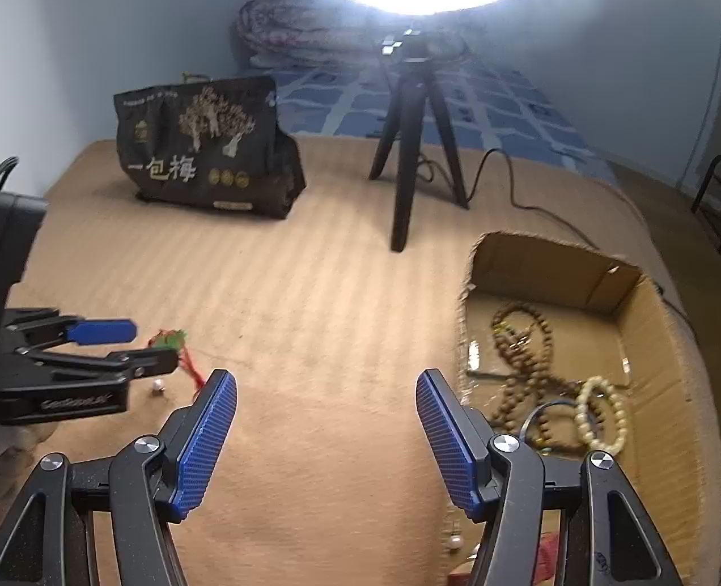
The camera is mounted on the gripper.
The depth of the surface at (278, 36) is 837 millimeters.
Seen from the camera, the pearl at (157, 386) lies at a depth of 215 millimeters.
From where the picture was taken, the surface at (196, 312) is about 269 millimeters away.
